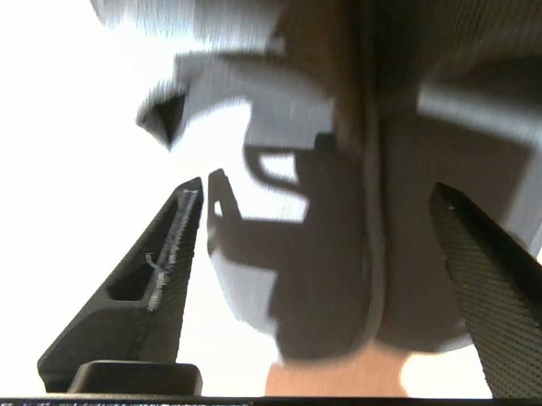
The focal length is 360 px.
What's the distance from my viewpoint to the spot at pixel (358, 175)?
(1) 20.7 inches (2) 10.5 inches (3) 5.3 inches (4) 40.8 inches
(3) 5.3 inches

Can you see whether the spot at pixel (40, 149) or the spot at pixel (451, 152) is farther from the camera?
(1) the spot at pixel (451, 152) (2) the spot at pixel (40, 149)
(2) the spot at pixel (40, 149)

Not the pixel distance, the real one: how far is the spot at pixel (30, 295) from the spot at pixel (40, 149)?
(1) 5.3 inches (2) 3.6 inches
(2) 3.6 inches

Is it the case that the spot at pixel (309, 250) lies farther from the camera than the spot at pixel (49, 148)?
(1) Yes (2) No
(2) No

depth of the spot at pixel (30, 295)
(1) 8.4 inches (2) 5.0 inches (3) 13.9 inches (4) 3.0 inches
(1) 8.4 inches

